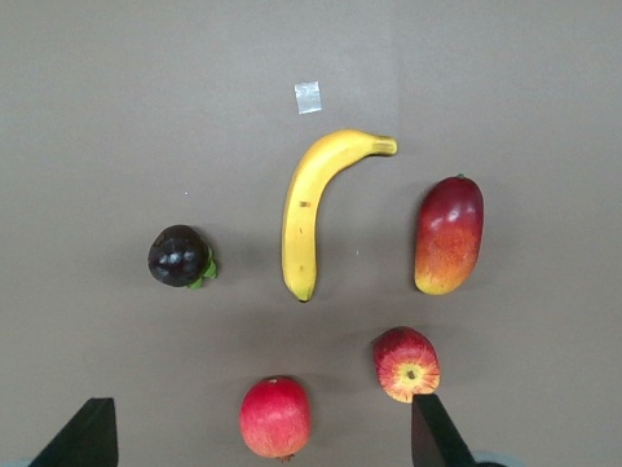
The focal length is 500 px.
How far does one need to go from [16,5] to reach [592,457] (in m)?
0.798

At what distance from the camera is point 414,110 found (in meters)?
0.513

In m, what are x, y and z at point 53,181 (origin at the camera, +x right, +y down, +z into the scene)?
(-0.277, -0.056, 0.527)

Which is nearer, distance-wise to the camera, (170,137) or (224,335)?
(170,137)

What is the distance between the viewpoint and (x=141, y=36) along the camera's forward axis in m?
0.499

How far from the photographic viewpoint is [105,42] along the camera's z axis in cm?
50.0

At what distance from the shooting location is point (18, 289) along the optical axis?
1.806ft

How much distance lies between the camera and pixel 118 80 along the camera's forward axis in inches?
19.98

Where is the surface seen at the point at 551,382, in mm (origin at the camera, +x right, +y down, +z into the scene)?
(268, 166, 568)

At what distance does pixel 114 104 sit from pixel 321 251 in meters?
0.267

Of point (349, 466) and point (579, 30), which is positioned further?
point (349, 466)

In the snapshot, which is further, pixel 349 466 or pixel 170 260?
pixel 349 466

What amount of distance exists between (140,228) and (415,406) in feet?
1.475

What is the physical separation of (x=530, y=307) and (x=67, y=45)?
0.563 metres

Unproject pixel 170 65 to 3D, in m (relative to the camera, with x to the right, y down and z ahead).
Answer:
(-0.145, -0.173, 0.505)

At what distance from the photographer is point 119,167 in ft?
1.721

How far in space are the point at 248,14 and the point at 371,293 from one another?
1.040 feet

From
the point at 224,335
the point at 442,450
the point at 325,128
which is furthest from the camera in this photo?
the point at 224,335

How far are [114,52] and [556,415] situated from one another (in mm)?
624

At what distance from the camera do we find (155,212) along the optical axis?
1.751 ft

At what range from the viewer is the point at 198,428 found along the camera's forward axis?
58.1 cm

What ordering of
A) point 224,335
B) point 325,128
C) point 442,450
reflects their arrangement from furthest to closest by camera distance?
point 224,335 > point 325,128 > point 442,450

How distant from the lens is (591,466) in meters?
0.587
